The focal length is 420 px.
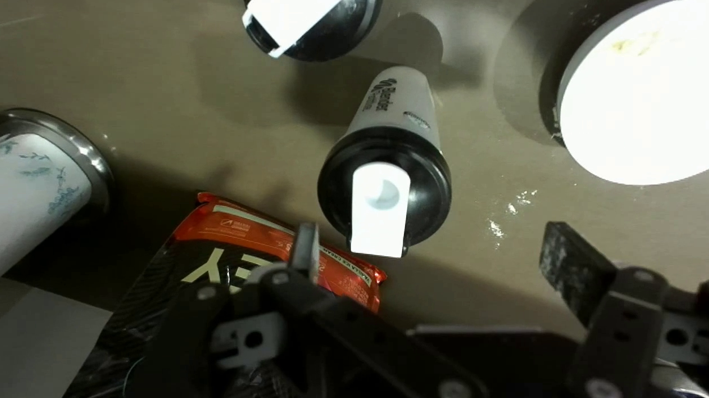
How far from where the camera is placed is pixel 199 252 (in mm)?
472

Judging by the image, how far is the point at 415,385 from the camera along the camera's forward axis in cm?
7.1

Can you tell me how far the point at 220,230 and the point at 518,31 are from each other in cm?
39.1

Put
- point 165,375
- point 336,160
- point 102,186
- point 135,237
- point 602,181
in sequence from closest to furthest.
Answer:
point 165,375, point 336,160, point 602,181, point 102,186, point 135,237

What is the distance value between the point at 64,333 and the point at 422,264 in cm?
49.1

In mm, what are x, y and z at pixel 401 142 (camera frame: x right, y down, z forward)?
(30, -36, 265)

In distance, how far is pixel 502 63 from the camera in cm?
41.3

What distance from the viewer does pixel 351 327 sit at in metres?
0.089

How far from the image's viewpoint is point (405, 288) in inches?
24.32

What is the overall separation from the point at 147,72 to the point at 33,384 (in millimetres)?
398

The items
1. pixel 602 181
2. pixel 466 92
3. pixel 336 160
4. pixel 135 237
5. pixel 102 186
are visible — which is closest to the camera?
pixel 336 160

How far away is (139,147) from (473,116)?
0.424 m

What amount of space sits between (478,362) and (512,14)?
385 mm

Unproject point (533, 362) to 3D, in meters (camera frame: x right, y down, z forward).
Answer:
(0.037, 0.034, 0.087)

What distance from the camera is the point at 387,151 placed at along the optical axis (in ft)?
0.856

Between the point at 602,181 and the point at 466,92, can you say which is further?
the point at 602,181

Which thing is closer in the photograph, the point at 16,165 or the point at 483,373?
the point at 483,373

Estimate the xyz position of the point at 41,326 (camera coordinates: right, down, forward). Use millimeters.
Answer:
(-425, 173, 564)

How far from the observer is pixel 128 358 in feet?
1.305

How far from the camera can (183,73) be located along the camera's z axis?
476 mm

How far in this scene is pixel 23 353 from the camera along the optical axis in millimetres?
530

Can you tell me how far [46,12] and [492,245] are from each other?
0.594 metres

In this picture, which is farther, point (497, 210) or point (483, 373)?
point (497, 210)
